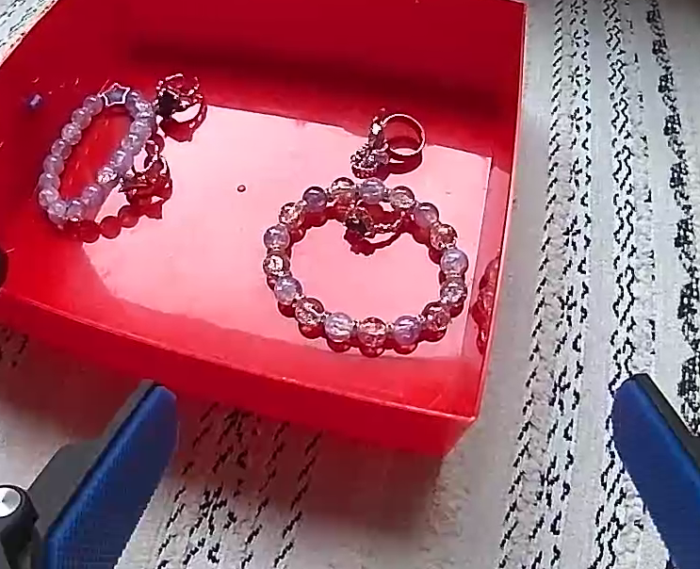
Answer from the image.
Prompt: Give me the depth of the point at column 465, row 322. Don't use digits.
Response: two hundred four millimetres

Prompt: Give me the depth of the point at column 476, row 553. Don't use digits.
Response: one hundred sixty-nine millimetres

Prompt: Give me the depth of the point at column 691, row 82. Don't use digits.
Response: two hundred seventy millimetres

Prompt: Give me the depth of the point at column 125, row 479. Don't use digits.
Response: ninety-three millimetres

